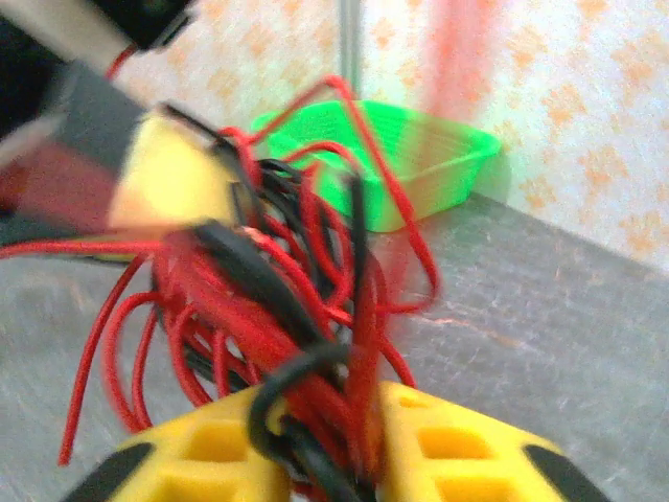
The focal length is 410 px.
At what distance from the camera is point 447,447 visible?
0.233ft

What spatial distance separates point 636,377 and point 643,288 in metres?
0.150

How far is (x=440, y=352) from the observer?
1.254 ft

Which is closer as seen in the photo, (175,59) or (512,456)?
(512,456)

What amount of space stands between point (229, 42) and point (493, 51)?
42.1 cm

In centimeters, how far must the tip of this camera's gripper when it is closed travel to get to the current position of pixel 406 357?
30.0

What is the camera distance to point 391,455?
66 millimetres

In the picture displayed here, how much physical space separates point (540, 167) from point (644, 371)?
0.310 metres

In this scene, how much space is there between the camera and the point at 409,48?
0.701 meters

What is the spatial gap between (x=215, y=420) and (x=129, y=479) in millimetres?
17

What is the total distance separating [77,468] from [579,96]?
63.7 centimetres

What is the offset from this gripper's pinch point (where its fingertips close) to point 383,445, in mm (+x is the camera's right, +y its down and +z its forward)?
(8, 0, -21)

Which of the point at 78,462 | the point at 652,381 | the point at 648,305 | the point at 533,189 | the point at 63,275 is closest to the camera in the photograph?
the point at 78,462

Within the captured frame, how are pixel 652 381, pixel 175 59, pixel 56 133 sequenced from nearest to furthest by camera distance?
pixel 56 133
pixel 652 381
pixel 175 59

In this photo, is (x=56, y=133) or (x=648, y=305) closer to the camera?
(x=56, y=133)

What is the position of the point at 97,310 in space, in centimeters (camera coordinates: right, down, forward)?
(-26.2, 6.8, 44.1)

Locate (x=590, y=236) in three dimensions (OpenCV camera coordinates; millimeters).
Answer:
(338, -14, 545)

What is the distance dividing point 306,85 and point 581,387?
68.1 cm

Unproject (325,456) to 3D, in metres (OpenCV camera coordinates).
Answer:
(-0.002, 0.035, 0.068)

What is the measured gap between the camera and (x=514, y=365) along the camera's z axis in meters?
0.368

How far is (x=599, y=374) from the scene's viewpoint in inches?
14.06

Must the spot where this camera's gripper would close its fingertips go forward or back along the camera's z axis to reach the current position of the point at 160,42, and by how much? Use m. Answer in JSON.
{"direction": "forward", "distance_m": 0.076}

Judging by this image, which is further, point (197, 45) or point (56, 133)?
point (197, 45)

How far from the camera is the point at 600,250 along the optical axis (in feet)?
1.719

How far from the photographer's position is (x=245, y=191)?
0.400 feet

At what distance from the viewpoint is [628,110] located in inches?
18.35

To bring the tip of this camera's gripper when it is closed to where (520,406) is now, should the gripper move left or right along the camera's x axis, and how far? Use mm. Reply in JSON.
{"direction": "right", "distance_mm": 148}
